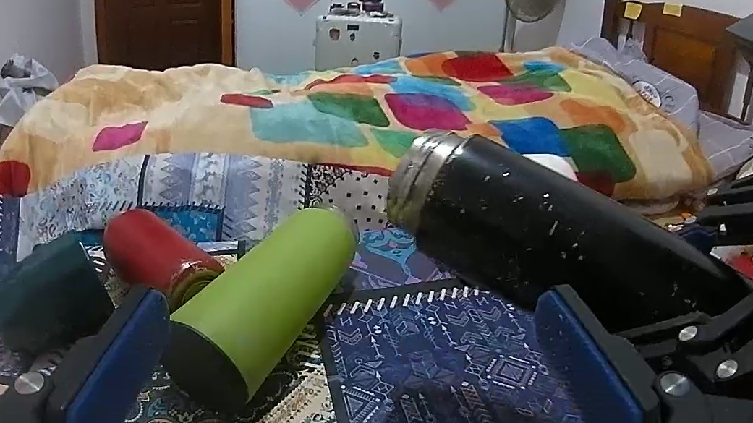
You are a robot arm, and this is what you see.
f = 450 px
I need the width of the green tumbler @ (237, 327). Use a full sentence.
In reality, the green tumbler @ (237, 327) is 5.9 centimeters wide.
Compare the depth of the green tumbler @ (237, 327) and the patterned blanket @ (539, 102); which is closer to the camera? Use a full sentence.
Of the patterned blanket @ (539, 102) and the green tumbler @ (237, 327), the one nearer the lens is the green tumbler.
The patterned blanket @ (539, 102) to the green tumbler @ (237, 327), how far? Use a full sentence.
distance from the patterned blanket @ (539, 102) to the green tumbler @ (237, 327) is roughly 91.3 centimeters
